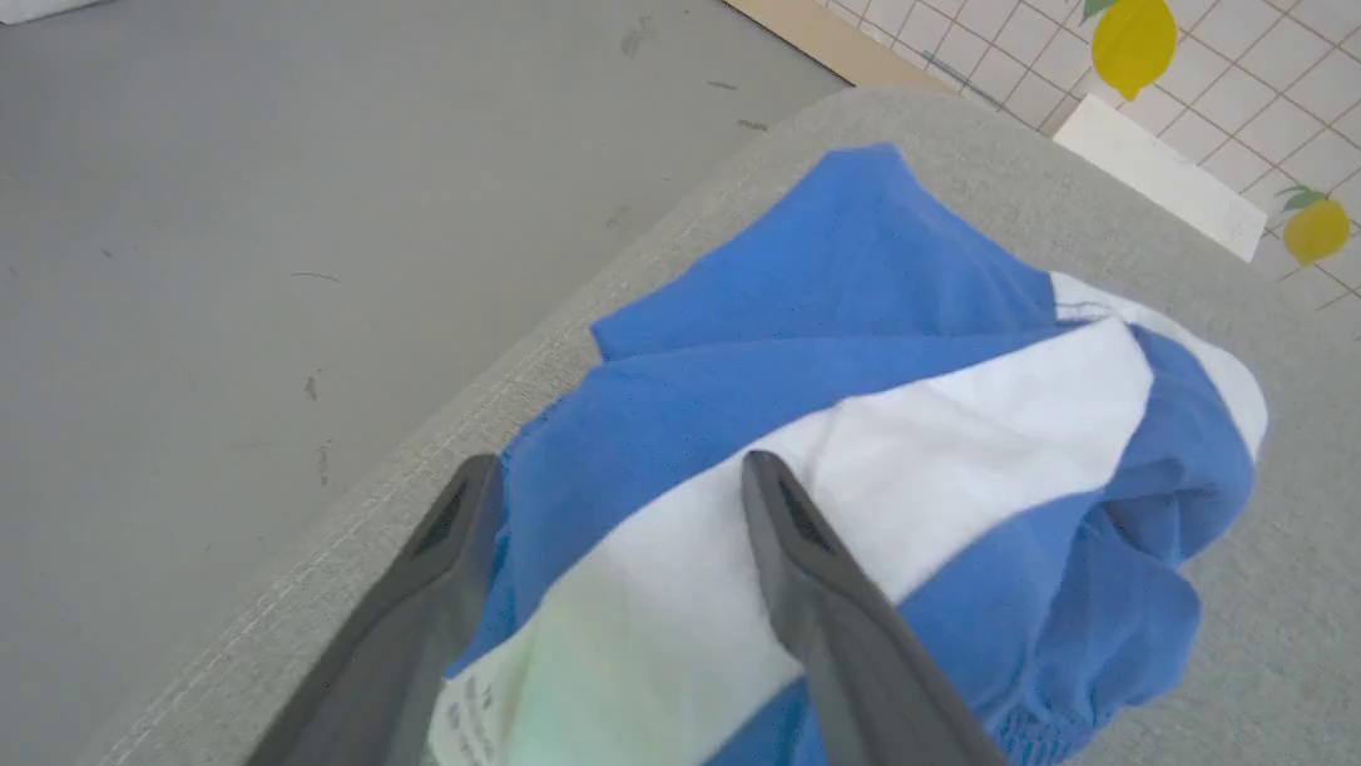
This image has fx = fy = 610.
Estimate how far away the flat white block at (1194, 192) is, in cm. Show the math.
Actual size ~ 22.2 cm
Endpoints: (1071, 115), (1261, 235)
Size in the image = sqrt((1261 - 1071)**2 + (235 - 115)**2) = 225 px
Depth = focal length * actual size / size in the image = 610 * 22.2 / 225 = 60.2 cm
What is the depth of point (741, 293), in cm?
16.5
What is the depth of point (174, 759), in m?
0.178
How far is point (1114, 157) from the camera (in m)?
0.616
